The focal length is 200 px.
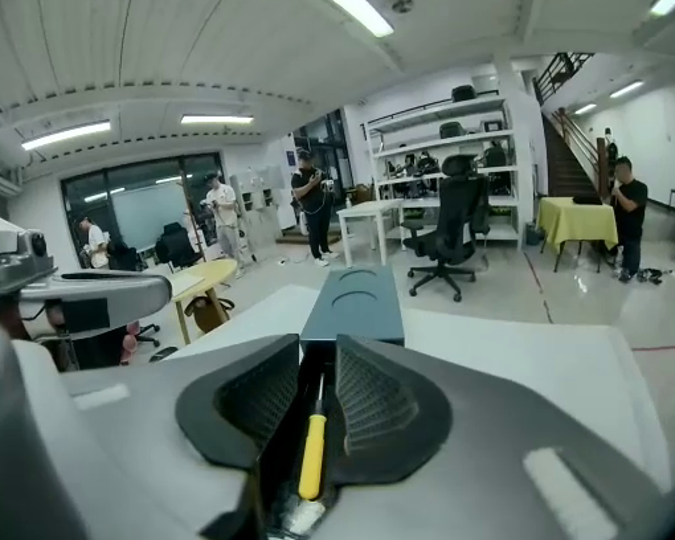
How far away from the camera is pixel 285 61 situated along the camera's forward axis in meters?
1.679

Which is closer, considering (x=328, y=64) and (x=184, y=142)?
(x=328, y=64)

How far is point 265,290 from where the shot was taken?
245.2 cm

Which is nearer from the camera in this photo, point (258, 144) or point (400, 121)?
point (400, 121)

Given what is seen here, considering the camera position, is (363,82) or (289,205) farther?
(289,205)

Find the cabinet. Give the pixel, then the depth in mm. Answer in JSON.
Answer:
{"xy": [355, 299], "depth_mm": 359}

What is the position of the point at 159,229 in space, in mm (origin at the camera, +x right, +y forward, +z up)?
(-3682, 3174, 725)

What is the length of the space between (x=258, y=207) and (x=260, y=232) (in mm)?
585

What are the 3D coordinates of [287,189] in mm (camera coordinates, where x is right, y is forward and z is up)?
(-1260, 4708, 2033)

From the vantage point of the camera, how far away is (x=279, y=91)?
2.439m

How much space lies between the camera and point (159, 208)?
311.9cm

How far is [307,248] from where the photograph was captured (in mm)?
3794

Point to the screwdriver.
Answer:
[314, 451]

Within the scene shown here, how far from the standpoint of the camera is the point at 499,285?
1606 millimetres

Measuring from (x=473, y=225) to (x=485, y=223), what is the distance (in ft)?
0.809

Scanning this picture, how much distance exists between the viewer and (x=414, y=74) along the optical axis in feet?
7.050

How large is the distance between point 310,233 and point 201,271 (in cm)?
179.3

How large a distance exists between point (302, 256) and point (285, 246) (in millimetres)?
934

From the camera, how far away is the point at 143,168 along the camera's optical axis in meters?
2.725
